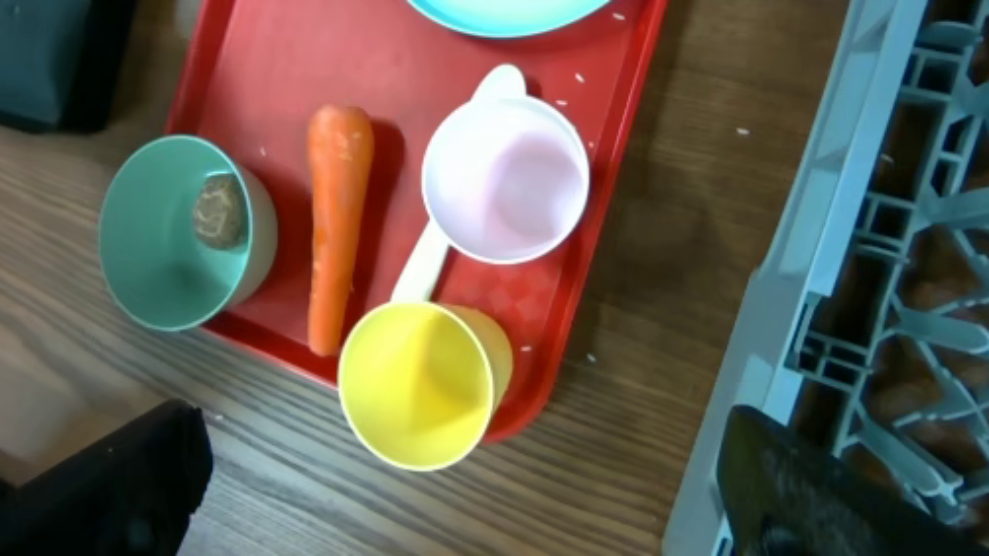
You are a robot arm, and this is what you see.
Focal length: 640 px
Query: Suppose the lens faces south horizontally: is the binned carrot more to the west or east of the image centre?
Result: east
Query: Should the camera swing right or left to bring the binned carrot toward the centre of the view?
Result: left
